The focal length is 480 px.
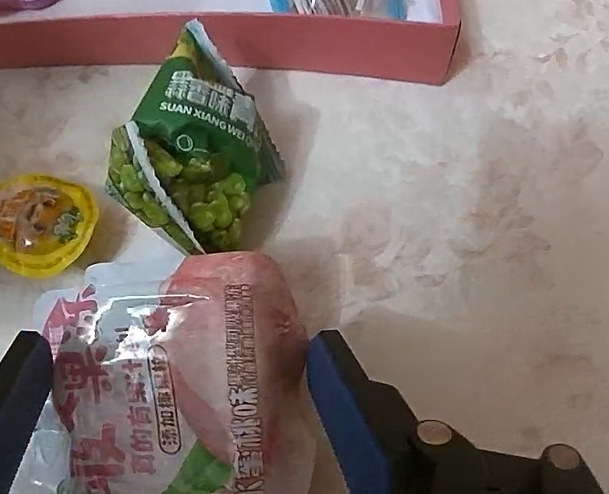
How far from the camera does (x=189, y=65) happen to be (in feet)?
0.424

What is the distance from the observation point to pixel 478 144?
0.169 meters

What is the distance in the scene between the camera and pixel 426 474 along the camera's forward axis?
0.075 metres

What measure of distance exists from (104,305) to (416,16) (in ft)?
0.572

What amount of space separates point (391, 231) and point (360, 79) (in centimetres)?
6.4

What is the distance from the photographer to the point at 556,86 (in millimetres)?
181

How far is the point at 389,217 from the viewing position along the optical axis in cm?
15.6

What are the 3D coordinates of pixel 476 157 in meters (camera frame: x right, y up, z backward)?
(0.065, 0.031, -0.167)

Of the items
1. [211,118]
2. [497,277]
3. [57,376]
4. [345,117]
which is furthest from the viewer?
[345,117]

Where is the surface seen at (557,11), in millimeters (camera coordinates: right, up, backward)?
(139, 113, -201)

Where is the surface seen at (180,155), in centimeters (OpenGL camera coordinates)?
(-3.3, 2.5, -12.5)

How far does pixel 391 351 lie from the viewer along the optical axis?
0.459 ft

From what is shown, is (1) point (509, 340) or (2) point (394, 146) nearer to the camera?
(1) point (509, 340)

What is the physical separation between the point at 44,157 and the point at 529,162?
18.7cm

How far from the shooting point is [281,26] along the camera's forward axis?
0.155 meters

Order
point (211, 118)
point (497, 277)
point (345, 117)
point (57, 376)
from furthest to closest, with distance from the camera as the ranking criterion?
point (345, 117) > point (497, 277) > point (211, 118) > point (57, 376)

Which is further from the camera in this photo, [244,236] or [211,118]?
[244,236]

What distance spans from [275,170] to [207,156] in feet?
0.115

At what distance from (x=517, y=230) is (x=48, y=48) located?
19.7cm

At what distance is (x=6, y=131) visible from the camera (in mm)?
167

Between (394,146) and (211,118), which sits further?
(394,146)

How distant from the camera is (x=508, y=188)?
16.2 centimetres

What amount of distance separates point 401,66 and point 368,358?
0.346 ft
